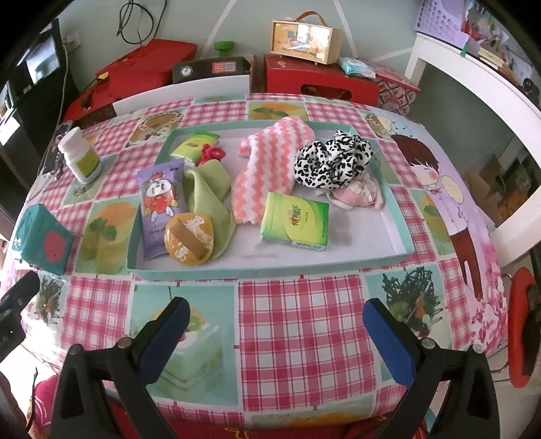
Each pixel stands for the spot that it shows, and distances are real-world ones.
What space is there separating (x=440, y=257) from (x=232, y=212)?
0.27 metres

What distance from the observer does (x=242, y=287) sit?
0.627ft

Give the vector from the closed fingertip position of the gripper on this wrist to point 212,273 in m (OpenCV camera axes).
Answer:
(-0.054, -0.006, 0.043)

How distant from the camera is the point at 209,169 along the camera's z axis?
0.22 metres

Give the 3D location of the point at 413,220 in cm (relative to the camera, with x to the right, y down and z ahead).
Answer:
(19.1, -2.4, 23.8)

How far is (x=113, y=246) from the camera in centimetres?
20.4

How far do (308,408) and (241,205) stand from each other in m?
0.21

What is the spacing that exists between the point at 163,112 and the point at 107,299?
1.295 ft

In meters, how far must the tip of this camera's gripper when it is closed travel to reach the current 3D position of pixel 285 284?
0.07

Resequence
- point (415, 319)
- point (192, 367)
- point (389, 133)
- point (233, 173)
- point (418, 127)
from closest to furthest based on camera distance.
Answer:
point (192, 367), point (415, 319), point (233, 173), point (389, 133), point (418, 127)

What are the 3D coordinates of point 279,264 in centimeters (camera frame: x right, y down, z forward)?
(0.5, 2.6, 20.2)

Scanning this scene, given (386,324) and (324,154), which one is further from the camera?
(324,154)

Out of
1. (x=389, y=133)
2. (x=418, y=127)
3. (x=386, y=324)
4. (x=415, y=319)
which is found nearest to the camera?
(x=386, y=324)

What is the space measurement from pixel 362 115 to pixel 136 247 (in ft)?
1.57

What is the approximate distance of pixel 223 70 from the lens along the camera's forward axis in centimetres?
37.7

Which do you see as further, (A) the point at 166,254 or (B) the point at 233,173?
(B) the point at 233,173

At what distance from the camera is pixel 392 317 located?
79 mm

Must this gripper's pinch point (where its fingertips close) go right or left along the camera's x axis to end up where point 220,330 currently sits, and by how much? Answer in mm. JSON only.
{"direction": "left", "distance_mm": 49}

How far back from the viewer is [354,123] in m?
0.35

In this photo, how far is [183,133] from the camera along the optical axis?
0.28 metres

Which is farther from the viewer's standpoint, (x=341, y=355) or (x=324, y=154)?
(x=324, y=154)

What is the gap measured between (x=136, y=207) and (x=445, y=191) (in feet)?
1.60

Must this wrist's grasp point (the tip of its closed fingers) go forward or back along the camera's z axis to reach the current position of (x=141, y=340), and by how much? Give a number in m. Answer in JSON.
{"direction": "back", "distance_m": 0.067}

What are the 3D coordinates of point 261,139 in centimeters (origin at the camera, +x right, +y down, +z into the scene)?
(-1.5, -11.7, 22.9)

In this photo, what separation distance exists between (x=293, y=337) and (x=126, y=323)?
0.17 meters

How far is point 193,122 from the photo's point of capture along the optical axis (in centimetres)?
32.8

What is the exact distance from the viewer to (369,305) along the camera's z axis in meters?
0.09
